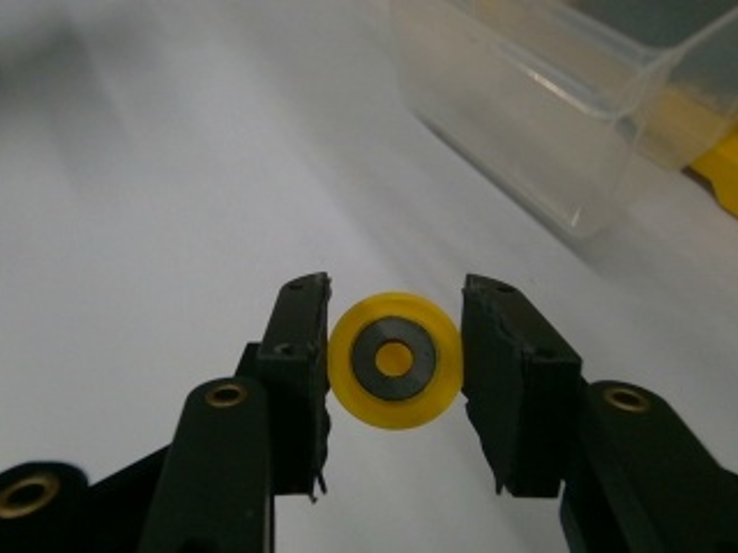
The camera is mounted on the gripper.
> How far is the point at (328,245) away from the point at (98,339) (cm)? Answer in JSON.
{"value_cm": 11.0}
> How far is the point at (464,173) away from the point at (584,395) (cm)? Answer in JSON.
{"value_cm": 18.4}
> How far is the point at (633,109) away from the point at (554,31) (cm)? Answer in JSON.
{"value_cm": 2.9}
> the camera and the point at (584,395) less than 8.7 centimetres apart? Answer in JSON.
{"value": true}
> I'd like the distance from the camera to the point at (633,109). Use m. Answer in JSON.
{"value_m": 0.124}
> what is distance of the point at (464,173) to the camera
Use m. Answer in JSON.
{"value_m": 0.240}
